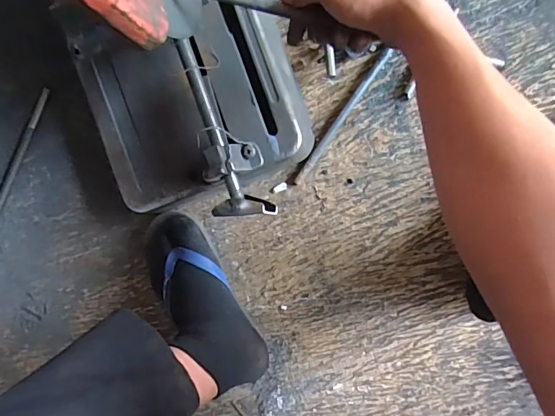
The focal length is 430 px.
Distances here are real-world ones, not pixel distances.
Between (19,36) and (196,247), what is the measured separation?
1.331 feet

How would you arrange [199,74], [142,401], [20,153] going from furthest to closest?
[20,153] → [199,74] → [142,401]

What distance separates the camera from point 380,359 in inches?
23.26

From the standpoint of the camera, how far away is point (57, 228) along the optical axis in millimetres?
692

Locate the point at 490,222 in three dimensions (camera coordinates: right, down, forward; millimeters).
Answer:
(119, 8, 230)

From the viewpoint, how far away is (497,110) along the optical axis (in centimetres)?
23.7

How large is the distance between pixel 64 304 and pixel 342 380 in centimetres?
43.9

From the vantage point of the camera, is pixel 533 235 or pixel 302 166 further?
pixel 302 166

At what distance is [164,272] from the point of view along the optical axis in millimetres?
599

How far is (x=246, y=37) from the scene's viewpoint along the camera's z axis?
0.521 m

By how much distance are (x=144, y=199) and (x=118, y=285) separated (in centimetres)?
17.7

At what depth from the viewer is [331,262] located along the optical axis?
59.2 cm

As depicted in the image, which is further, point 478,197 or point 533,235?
point 478,197

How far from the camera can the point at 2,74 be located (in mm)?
678

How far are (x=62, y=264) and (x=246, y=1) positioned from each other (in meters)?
0.526

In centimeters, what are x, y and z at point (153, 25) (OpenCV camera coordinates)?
(-7.5, -11.1, 26.7)

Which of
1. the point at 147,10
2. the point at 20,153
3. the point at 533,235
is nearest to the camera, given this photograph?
the point at 533,235

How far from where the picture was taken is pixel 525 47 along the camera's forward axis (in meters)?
0.498

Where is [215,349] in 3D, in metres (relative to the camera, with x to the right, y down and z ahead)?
(-0.073, 0.172, 0.531)

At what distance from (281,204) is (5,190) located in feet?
1.431

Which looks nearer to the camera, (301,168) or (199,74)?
(199,74)

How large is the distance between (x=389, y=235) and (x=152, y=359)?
0.323 meters

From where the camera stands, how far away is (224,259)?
2.070 feet
